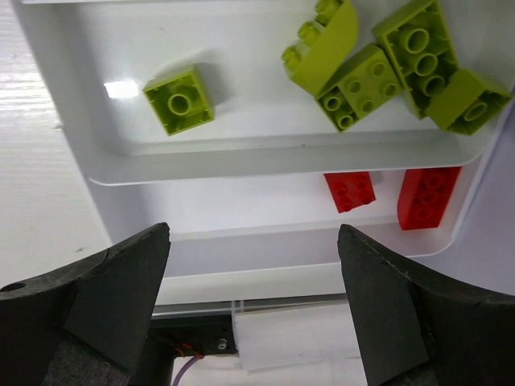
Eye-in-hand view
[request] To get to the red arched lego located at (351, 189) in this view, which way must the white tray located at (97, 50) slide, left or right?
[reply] right
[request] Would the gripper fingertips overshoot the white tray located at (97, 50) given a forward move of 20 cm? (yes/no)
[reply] Yes.
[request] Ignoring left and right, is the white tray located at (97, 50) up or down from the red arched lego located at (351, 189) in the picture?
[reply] up
